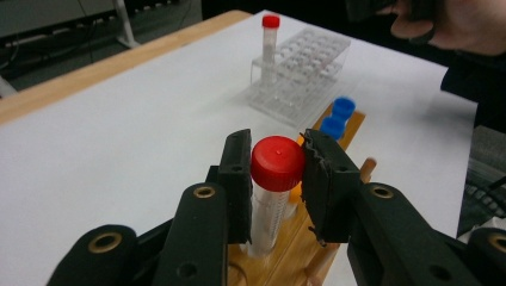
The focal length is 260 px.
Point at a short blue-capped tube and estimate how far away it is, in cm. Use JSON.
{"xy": [343, 109], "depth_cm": 19.5}
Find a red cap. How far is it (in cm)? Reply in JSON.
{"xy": [278, 160], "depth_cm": 8.7}
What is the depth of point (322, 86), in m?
0.431
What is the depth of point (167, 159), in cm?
30.6
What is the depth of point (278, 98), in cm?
34.5
